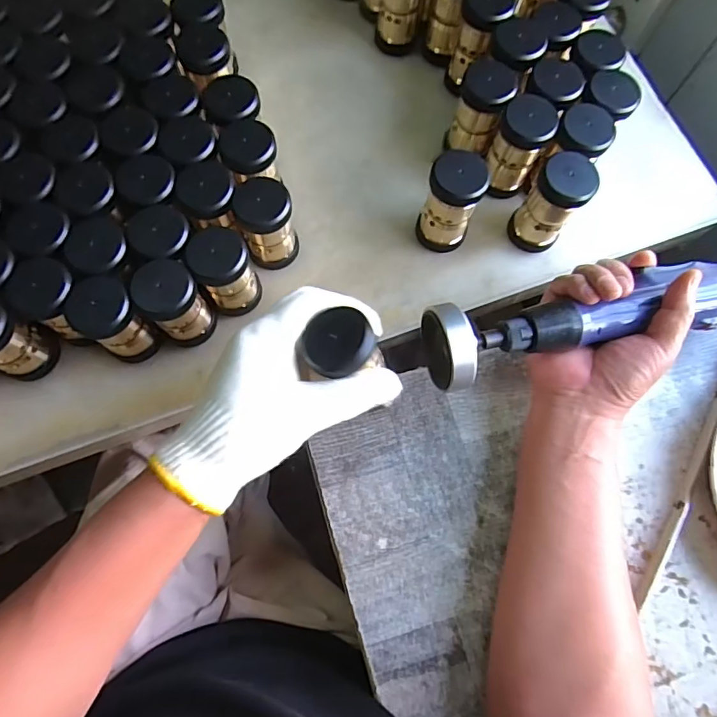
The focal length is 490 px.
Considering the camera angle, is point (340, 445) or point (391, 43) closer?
point (340, 445)

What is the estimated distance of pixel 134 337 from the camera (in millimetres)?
377

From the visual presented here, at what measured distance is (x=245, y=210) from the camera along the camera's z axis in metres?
0.37

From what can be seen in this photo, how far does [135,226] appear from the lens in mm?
367

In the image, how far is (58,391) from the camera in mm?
405

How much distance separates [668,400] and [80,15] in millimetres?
607

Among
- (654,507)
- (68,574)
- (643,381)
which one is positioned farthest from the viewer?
(654,507)

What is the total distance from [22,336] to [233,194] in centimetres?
19.2

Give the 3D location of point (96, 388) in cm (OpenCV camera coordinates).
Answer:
(-21.8, 2.5, 40.5)

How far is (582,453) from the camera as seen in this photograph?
1.127 feet

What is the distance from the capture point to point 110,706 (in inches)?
13.74

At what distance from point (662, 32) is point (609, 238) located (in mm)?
383

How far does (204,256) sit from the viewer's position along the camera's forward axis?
36.3 centimetres

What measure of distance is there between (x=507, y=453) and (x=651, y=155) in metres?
0.34

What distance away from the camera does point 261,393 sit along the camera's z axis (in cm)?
28.9

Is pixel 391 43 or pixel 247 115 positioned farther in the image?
pixel 391 43

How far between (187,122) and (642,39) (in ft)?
2.02

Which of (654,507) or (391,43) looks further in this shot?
(391,43)

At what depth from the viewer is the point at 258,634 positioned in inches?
17.15

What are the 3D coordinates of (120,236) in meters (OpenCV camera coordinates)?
(-0.178, -0.091, 0.364)

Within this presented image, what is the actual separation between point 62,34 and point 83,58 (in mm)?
39

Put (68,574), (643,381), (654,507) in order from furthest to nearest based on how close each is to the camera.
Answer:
(654,507) → (643,381) → (68,574)

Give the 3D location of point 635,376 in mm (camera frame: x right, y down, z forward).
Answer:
(195, 12, 344)
